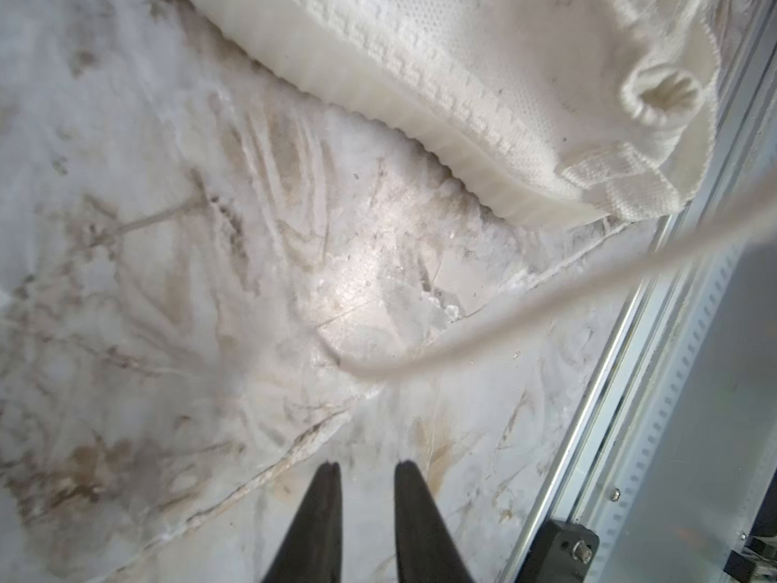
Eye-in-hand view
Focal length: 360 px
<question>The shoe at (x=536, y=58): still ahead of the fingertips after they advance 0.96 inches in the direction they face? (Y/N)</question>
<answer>Y.</answer>
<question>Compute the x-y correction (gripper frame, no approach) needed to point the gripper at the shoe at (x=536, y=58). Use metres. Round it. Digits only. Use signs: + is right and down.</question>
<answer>0.05, -0.09</answer>
